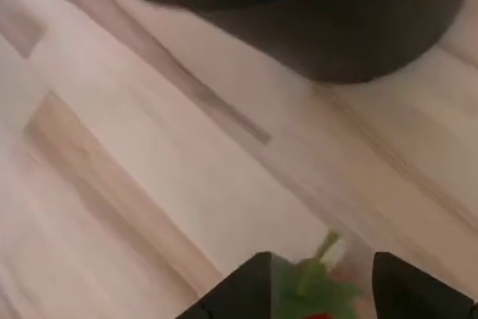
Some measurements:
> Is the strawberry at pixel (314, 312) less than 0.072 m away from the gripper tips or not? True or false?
True
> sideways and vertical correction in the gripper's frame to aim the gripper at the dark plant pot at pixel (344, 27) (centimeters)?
Right 0.3 cm, then up 6.1 cm
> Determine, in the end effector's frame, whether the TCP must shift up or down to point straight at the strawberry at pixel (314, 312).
Down
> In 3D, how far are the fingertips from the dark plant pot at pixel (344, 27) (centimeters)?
Around 6.2 cm
